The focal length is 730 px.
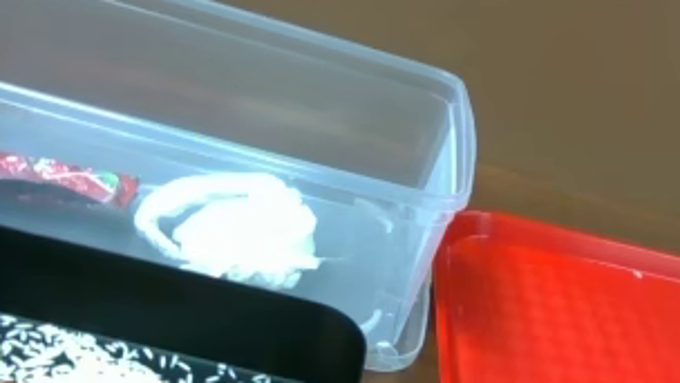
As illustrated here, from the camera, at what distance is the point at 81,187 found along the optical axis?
1.088 ft

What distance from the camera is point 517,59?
0.577 m

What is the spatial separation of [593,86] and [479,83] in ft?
0.311

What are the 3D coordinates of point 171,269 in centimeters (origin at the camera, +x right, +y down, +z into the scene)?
(-7.1, 3.5, 33.2)

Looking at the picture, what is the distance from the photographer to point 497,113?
601 mm

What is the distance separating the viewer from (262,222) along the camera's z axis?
0.328 m

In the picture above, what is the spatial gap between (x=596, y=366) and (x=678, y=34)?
0.990 ft

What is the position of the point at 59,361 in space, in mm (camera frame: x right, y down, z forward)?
(-116, 73, 329)

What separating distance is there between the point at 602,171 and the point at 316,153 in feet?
0.882

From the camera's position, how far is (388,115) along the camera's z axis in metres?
0.477

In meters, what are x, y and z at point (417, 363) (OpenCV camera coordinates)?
(0.040, 0.090, 0.375)

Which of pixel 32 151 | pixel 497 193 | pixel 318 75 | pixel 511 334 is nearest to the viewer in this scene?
pixel 32 151

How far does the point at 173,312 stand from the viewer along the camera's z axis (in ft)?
1.116

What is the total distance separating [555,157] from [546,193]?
0.037 metres

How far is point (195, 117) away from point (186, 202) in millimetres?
183

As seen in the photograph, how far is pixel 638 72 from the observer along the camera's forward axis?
569 millimetres

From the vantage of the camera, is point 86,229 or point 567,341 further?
point 567,341

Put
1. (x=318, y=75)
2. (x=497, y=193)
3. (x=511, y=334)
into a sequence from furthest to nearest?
(x=497, y=193)
(x=318, y=75)
(x=511, y=334)

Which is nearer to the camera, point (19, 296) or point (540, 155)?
point (19, 296)

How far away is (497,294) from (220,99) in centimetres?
21.6

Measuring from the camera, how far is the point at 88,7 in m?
0.476

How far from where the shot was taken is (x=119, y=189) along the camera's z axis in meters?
0.329
